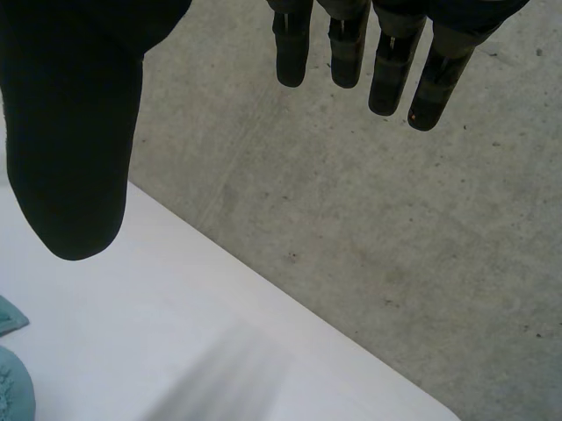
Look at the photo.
(1) Who's farther from the camera here, the surface at (x=415, y=294) or the surface at (x=22, y=344)?
1: the surface at (x=415, y=294)
2: the surface at (x=22, y=344)
Solution: 1
(2) How far apart are the surface at (x=415, y=294) and the surface at (x=22, y=344) in real space, point to point?
1: 111 cm
2: 60 cm
Solution: 2
(3) Depth of the surface at (x=553, y=233) from the viewer?
1: 57 cm
2: 108 cm
Solution: 1
(4) distance from camera to the surface at (x=254, y=225)?
1: 562 cm
2: 143 cm
3: 72 cm
4: 284 cm
Solution: 3
(5) Seen from the camera, which is farther off, the surface at (x=504, y=132) or the surface at (x=319, y=278)?
1: the surface at (x=504, y=132)
2: the surface at (x=319, y=278)
Solution: 2
